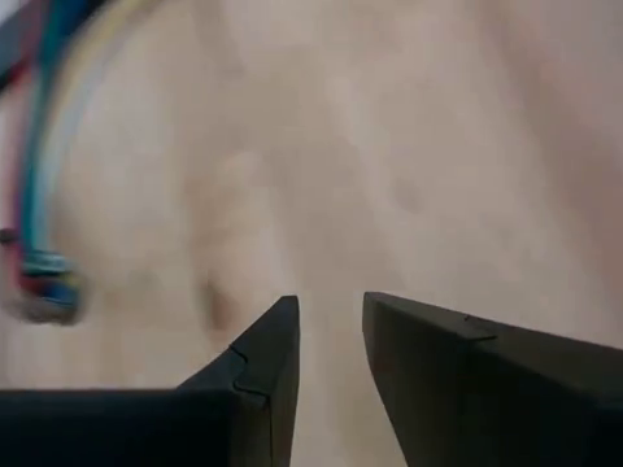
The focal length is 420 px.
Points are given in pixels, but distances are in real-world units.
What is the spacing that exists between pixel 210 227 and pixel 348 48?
10.9 centimetres

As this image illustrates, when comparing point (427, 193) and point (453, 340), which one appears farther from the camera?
point (427, 193)

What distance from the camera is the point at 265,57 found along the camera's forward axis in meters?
0.220

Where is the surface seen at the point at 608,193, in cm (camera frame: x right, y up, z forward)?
(10.5, 1.4, 15.4)

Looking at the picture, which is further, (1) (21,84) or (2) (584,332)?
(1) (21,84)

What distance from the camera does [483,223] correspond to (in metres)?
0.163

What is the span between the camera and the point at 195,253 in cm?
19.7

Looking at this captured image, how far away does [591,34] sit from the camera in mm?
173

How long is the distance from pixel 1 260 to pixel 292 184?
18.0 cm

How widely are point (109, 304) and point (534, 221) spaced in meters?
0.191

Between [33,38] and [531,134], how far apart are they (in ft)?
1.052

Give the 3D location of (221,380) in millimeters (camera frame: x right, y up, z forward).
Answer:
(-13, -21, 59)

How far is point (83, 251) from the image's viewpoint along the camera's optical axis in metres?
0.218

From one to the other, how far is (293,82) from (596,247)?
0.481ft

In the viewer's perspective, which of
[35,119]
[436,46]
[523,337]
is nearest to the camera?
[523,337]

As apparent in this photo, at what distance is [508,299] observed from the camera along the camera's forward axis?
0.153m

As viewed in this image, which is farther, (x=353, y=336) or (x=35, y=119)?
(x=35, y=119)

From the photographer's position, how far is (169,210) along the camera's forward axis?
20.9 cm

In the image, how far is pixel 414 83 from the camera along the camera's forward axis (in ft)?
0.623

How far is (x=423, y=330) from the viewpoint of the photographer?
0.247 ft

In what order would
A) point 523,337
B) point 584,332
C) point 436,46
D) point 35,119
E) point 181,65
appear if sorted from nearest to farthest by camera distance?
point 523,337 → point 584,332 → point 436,46 → point 181,65 → point 35,119

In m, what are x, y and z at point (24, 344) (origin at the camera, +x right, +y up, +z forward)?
(-0.150, -0.058, 0.211)

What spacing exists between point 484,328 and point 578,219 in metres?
0.110
